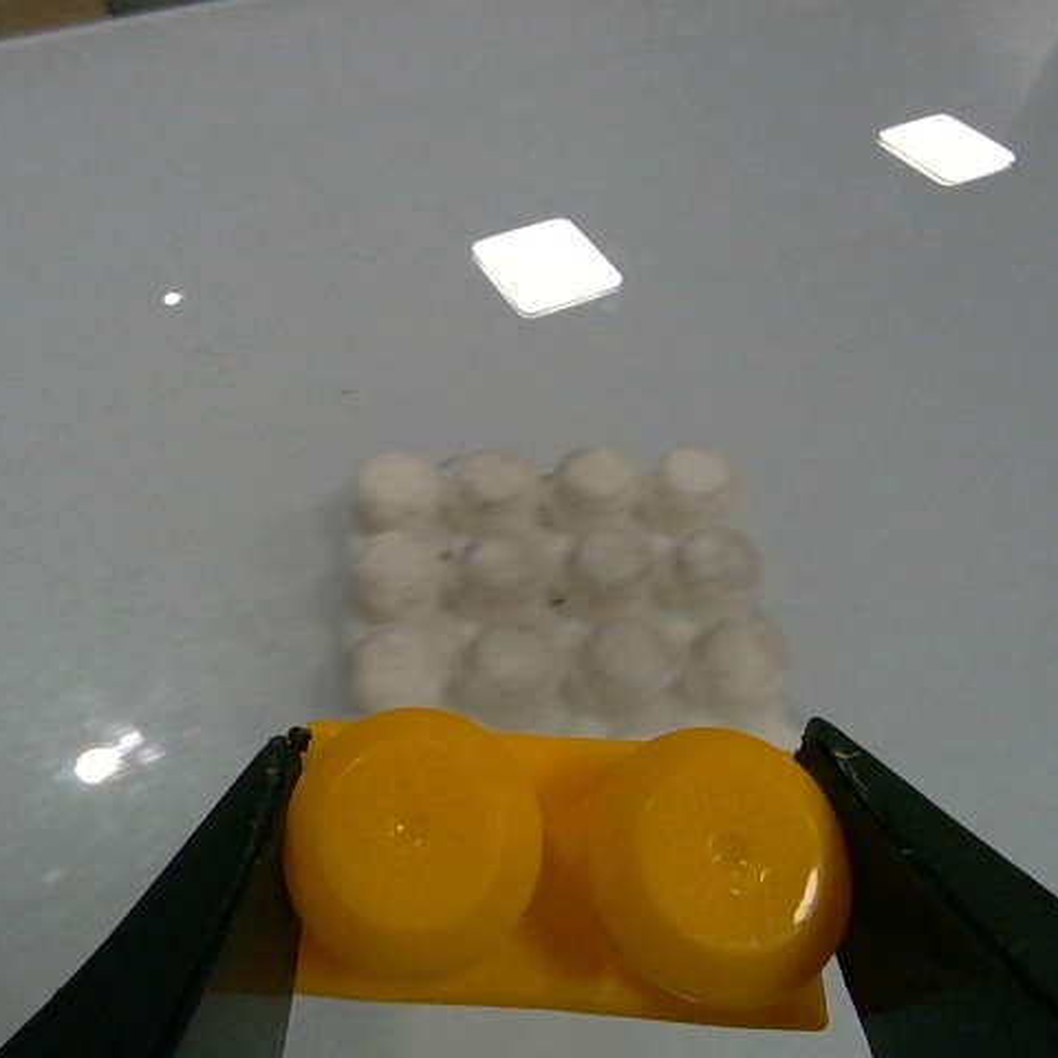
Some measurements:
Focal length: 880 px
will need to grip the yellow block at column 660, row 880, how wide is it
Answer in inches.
Somewhere near 1.1 in.
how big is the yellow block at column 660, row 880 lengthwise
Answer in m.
Around 0.053 m, longest side.
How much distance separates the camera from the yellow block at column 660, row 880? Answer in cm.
Maybe 8.2 cm.
